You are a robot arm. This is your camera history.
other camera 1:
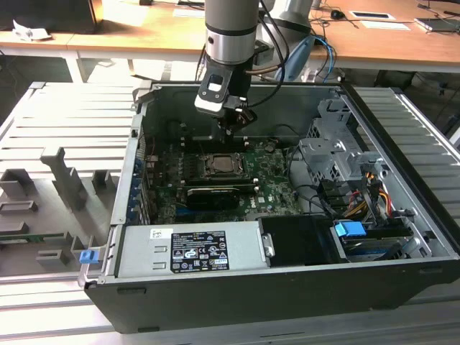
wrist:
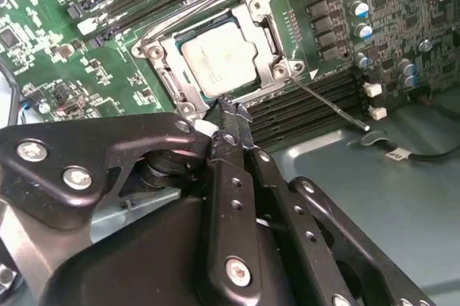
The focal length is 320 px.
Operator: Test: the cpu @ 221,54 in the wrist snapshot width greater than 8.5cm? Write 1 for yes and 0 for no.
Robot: 0
